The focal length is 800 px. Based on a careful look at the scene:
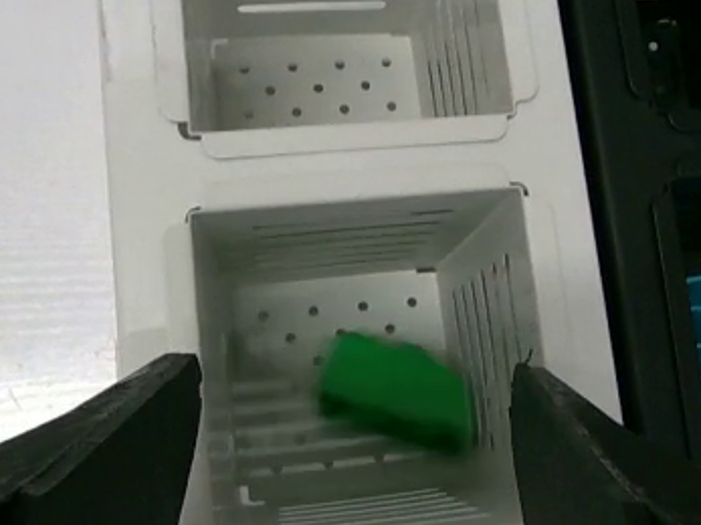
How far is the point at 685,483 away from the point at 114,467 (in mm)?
72

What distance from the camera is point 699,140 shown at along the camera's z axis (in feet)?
0.608

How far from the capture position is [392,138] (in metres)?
0.178

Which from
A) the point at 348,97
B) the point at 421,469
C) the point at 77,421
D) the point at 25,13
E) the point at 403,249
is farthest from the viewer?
the point at 25,13

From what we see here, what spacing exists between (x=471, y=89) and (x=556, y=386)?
11.5cm

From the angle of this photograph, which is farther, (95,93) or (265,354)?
(95,93)

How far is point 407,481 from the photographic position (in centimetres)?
26.4

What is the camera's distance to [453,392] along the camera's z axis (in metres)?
0.258

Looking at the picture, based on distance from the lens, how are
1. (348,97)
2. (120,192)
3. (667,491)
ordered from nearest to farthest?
1. (667,491)
2. (120,192)
3. (348,97)

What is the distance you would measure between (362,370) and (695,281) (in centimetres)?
11.0

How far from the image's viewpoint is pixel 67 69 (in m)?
0.310

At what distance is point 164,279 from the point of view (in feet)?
0.555

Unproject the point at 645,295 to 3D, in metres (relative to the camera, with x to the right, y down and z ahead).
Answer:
(0.067, 0.008, 0.177)

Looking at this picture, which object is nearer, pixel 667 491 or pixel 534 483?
pixel 667 491

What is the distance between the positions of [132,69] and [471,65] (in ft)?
0.298

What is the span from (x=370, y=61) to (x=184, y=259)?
150 mm

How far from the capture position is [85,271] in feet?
0.969

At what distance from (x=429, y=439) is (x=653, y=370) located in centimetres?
10.3

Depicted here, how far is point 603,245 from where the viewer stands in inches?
7.21

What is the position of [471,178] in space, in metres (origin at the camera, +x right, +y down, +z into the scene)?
(0.027, -0.019, 0.178)

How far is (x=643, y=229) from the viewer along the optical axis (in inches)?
7.09

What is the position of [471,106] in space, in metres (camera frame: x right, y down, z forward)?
(0.034, -0.043, 0.222)

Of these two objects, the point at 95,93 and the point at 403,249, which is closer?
the point at 403,249
